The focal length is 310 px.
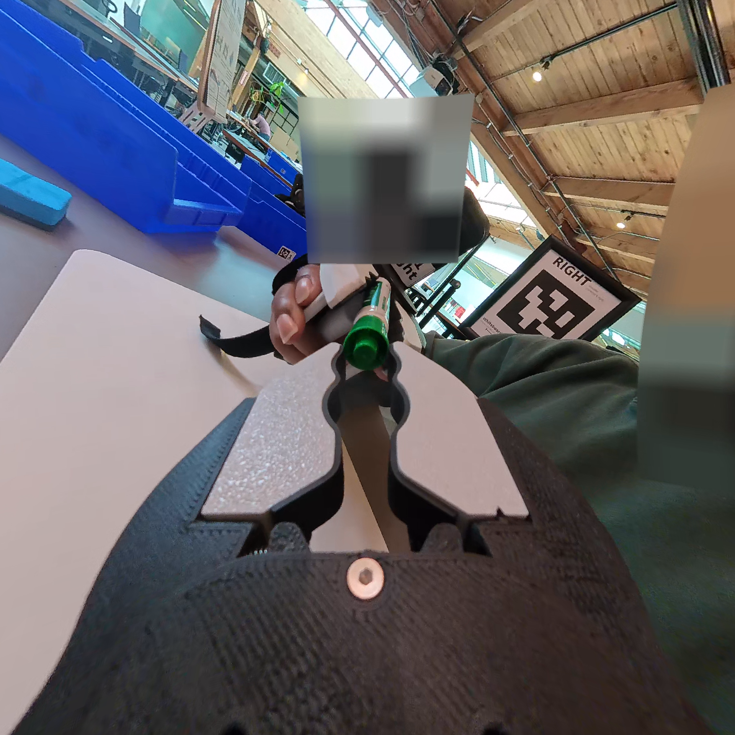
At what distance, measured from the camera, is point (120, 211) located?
1.138 ft

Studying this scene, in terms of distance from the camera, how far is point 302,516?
0.069 metres

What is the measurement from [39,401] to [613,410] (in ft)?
1.382

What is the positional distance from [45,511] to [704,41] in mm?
3436

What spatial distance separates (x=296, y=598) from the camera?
4.7 cm

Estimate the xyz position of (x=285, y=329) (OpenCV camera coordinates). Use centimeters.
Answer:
(-4.5, -2.1, 17.1)

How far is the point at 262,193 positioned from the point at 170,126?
33.2cm

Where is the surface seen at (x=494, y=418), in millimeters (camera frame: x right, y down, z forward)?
(36, 15, 87)

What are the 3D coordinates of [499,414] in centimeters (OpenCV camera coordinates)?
(3.8, 1.4, 8.9)

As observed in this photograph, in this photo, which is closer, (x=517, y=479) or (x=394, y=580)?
(x=394, y=580)

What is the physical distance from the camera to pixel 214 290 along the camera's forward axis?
363 millimetres

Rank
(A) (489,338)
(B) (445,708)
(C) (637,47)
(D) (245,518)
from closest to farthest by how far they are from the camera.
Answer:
(B) (445,708) < (D) (245,518) < (A) (489,338) < (C) (637,47)

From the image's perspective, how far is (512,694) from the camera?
1.54 inches

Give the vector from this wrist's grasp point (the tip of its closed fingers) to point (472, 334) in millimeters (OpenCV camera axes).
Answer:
(286, -82, 691)

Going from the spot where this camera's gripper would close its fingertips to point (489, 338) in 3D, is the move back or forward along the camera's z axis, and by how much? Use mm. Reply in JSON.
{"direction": "forward", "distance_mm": 283}

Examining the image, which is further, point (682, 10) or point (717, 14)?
point (717, 14)

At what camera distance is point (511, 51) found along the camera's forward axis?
11.725 feet

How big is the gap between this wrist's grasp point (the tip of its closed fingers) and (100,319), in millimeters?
207

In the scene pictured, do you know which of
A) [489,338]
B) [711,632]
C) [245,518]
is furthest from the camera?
[489,338]

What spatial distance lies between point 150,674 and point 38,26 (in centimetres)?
70.0

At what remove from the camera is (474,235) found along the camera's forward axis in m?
0.232

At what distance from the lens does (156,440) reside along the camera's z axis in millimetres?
181

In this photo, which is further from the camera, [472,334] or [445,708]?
[472,334]

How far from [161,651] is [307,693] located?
0.021 metres

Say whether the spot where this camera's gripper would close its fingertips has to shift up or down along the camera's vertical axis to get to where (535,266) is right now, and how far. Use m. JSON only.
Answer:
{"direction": "up", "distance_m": 0.245}

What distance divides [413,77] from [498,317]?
620.0cm

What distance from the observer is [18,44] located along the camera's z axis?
281 millimetres
